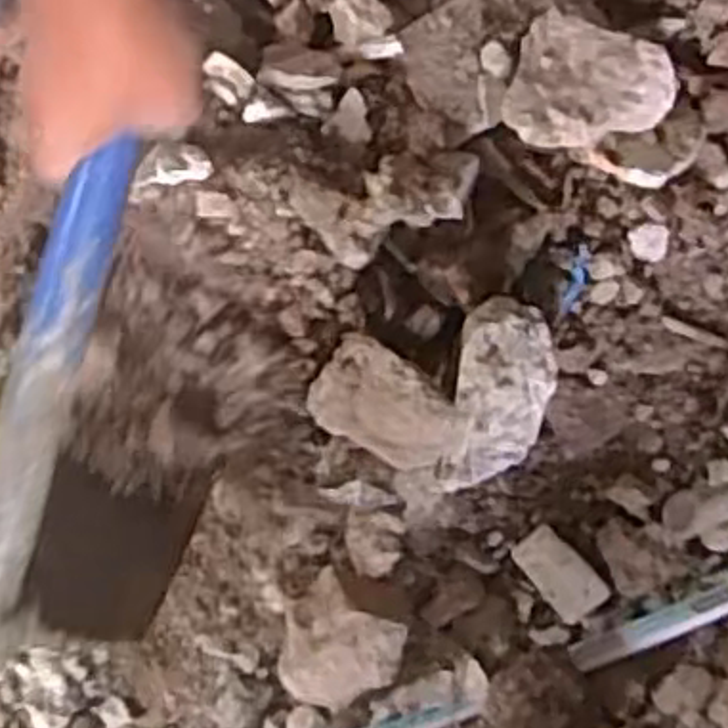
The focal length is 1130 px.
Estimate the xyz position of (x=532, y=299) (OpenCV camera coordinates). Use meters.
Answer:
(0.123, -0.050, 0.861)

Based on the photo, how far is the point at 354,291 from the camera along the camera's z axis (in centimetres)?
82.5

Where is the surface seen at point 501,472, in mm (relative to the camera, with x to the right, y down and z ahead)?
(102, 81, 880)

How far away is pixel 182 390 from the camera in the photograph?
76.3 cm

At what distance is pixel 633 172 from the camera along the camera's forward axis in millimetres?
881

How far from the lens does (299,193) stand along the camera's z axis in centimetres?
79.5

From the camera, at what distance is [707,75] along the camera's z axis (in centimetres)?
90.0

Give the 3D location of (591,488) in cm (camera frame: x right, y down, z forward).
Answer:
(17.2, 9.4, 90.2)

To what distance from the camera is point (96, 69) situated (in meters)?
0.455

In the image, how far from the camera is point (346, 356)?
78.3 centimetres

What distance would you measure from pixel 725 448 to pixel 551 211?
22.5 cm

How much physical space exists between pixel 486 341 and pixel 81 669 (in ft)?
1.363

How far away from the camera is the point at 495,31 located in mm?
867

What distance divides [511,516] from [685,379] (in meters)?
0.173

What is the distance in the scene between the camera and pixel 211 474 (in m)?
0.771
